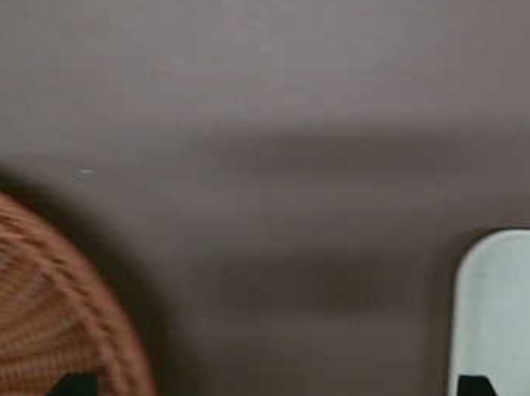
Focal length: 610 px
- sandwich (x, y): No sandwich visible
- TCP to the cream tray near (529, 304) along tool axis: 202 millimetres
